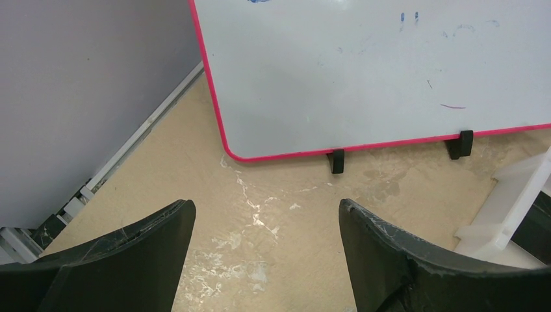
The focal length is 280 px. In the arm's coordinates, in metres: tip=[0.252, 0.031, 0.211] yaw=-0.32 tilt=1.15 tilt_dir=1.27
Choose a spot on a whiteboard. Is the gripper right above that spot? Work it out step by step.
Whiteboard: at (351, 74)
Where the gripper would land: (279, 231)
Gap right in the picture ~ 0.078 m
Gap up in the picture ~ 0.153 m
Picture right, in the arm's axes = (cos(yaw), sin(yaw)) = (cos(-0.32), sin(-0.32)) = (0.949, -0.315)
Picture up, in the arm's axes = (-sin(yaw), cos(yaw)) = (0.315, 0.949)
Move = gap right * picture right + gap up * picture up = 0.078 * (0.949, -0.315) + 0.153 * (0.315, 0.949) = (0.122, 0.121) m
Goal = tip + move = (0.252, 0.031) + (0.122, 0.121) = (0.374, 0.152) m
Length of the move = sqrt(0.122**2 + 0.121**2) = 0.172 m
Lined up (within 0.02 m)? 0.172 >= 0.02, so no
